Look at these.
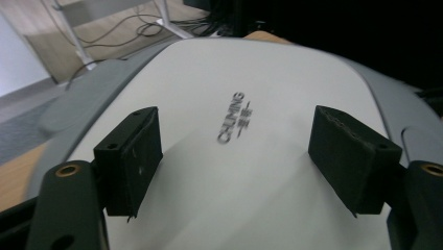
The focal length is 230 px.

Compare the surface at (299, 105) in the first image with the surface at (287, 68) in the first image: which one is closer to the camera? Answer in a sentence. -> Of the surface at (287, 68) in the first image and the surface at (299, 105) in the first image, the one nearer the lens is the surface at (299, 105) in the first image.
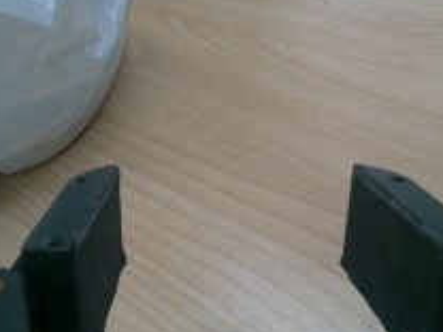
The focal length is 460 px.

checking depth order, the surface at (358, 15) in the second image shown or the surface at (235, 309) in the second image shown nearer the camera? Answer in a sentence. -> Measured from the camera, the closer of the surface at (358, 15) in the second image shown and the surface at (235, 309) in the second image shown is the surface at (235, 309) in the second image shown.
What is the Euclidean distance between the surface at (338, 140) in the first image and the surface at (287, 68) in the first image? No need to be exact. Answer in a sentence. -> The Euclidean distance from the surface at (338, 140) in the first image to the surface at (287, 68) in the first image measures 0.09 metres.
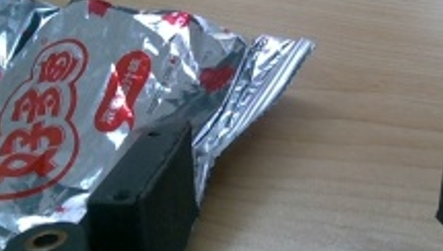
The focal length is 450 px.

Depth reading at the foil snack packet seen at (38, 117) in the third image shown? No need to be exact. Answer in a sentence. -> The foil snack packet seen at (38, 117) in the third image shown has a depth from the camera of 0.17 metres.
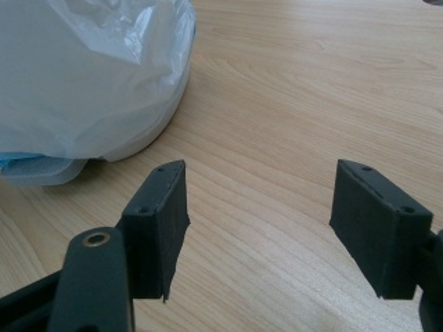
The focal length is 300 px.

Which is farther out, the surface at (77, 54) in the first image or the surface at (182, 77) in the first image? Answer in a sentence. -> For the surface at (77, 54) in the first image versus the surface at (182, 77) in the first image, the deeper object is the surface at (77, 54) in the first image.
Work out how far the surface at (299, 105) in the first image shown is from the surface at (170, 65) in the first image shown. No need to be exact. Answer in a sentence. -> From the surface at (299, 105) in the first image shown to the surface at (170, 65) in the first image shown it is 0.09 metres.
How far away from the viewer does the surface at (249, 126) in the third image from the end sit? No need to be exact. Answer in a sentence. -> The surface at (249, 126) in the third image from the end lies at roughly 0.24 metres from the camera.
